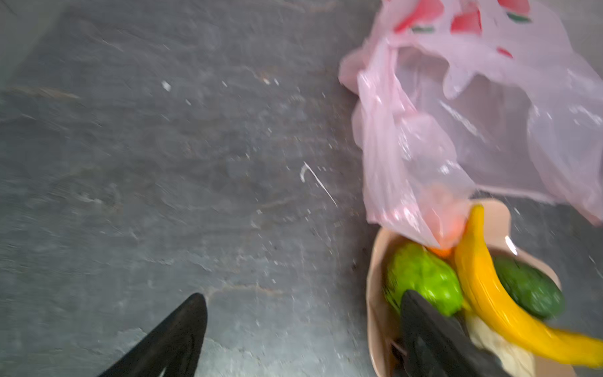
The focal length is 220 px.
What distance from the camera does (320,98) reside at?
1.110ft

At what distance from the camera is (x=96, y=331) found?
0.213 meters

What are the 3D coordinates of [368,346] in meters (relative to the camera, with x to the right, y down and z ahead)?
(0.077, 0.170, 0.263)

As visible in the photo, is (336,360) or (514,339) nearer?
(514,339)

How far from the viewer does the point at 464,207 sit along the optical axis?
0.227m

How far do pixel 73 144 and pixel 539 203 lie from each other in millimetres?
687

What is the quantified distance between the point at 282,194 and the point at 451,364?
0.772 ft

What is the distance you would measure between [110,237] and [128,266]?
0.034 m

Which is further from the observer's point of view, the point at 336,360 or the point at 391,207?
the point at 336,360

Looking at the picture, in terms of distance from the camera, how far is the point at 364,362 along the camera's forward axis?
0.257 metres

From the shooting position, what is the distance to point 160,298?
0.755 feet

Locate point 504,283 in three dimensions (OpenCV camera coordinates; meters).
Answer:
(0.220, 0.096, 0.242)

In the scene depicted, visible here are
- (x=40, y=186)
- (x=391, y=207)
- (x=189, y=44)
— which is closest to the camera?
(x=391, y=207)

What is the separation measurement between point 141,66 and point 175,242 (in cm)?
21.9

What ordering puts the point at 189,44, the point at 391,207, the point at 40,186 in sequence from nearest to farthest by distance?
the point at 391,207, the point at 40,186, the point at 189,44

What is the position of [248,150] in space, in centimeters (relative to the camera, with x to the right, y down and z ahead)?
(-6.9, -4.7, 29.1)

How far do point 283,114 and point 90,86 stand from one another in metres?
0.235

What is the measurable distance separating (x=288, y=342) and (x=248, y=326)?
4.6cm

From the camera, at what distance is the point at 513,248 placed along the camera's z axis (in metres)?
0.322

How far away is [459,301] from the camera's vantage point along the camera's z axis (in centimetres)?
20.9

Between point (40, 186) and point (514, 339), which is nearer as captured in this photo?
point (514, 339)

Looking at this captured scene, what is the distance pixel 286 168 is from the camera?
0.297m

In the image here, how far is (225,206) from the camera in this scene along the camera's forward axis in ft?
0.875
